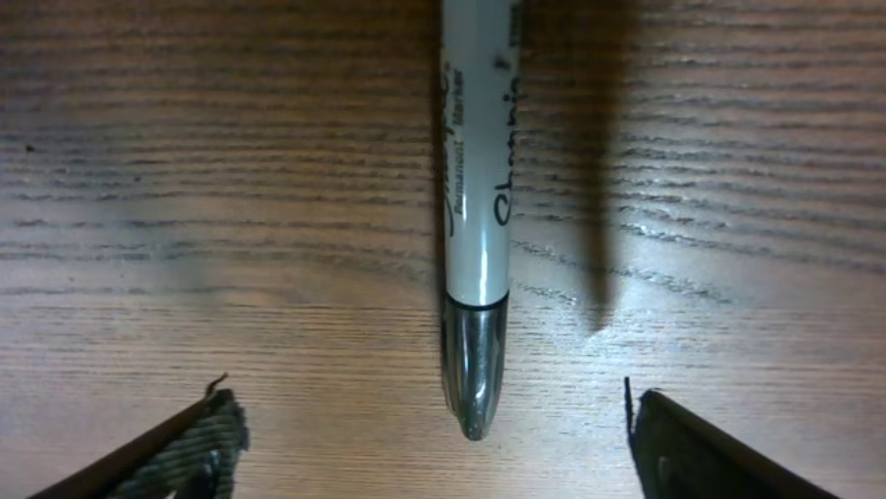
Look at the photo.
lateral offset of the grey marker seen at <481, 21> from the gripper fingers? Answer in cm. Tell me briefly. Something like 0.6 centimeters right.
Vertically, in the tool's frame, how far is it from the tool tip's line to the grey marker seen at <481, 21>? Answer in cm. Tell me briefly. 7.4 centimeters up in the wrist view.
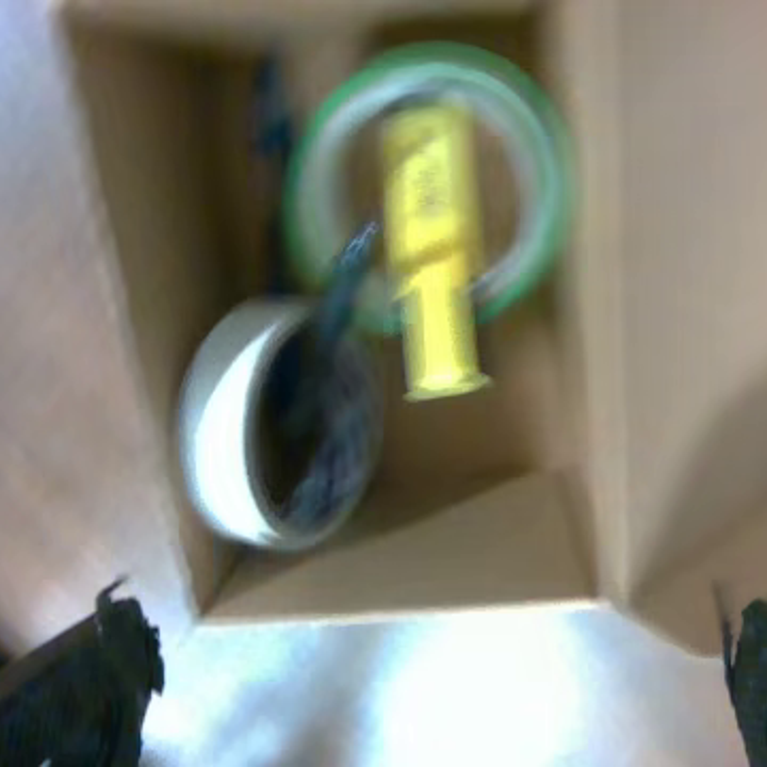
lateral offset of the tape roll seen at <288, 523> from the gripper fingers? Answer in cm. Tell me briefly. Something like 5.7 centimeters left.
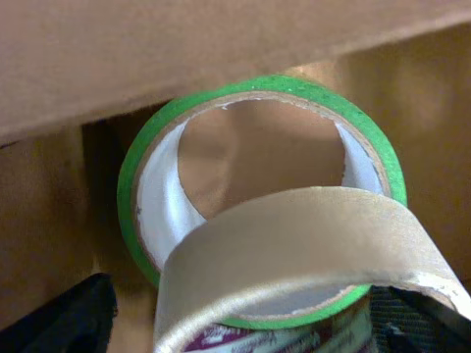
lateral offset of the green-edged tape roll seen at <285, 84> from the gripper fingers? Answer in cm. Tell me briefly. Something like 1.0 centimeters right.
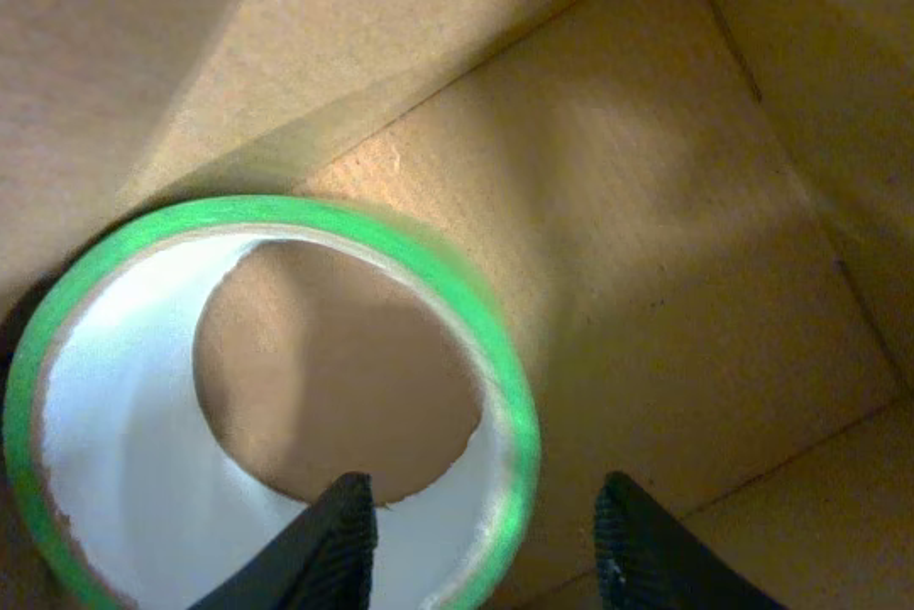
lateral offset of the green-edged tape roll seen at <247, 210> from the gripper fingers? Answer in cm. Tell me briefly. Something like 4.5 centimeters left.
